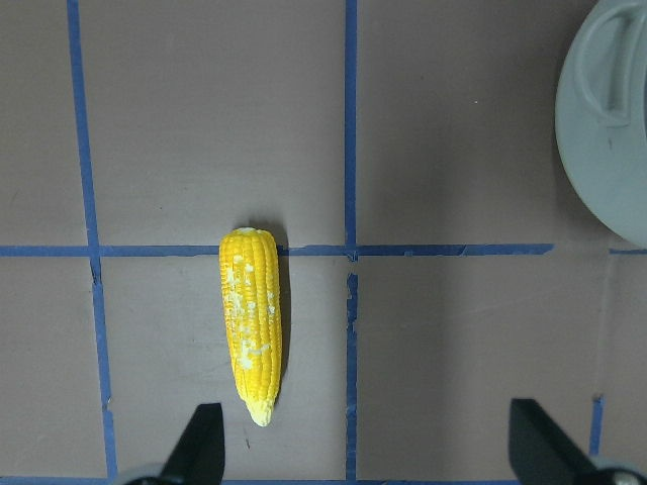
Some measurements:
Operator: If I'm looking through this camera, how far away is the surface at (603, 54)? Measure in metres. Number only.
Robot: 0.324
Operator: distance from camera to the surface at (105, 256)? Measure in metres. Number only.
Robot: 0.436
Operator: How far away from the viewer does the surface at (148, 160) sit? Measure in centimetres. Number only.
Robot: 42.1
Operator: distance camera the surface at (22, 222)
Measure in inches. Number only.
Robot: 17.0
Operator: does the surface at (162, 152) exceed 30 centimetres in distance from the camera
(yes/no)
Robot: Yes
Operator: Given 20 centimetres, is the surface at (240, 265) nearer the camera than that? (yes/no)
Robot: No
